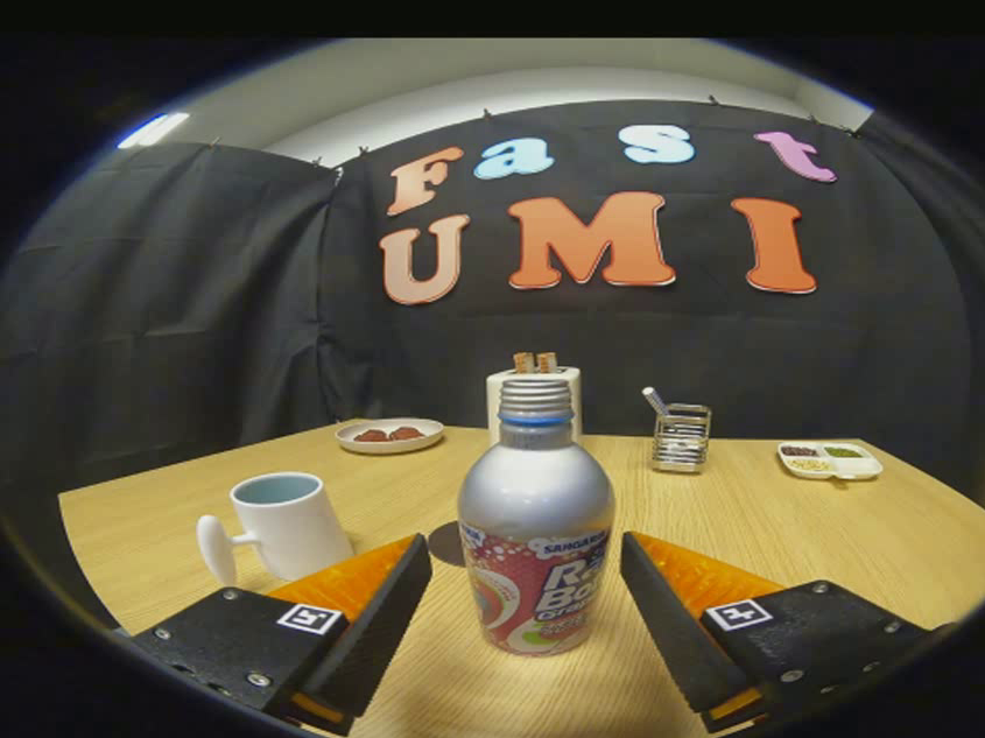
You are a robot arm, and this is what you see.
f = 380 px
(1) A list of the two items meant to run from left to right was accidentally written right to left. Which item heads that mistaken list, the silver bottle at (536, 525) or the white cup?
Solution: The silver bottle
(2) If the two objects switched spots, which would shift left in the camera's view, the white cup or the silver bottle at (536, 525)?
Solution: The silver bottle
